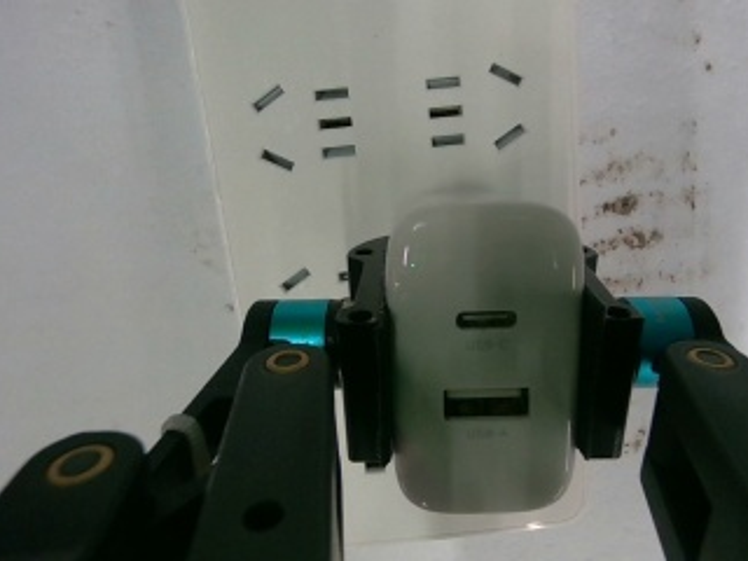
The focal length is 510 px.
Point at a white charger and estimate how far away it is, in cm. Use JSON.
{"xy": [485, 258], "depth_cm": 8.5}
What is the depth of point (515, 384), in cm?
8.8
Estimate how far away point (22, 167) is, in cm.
14.3
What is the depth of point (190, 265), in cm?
15.0
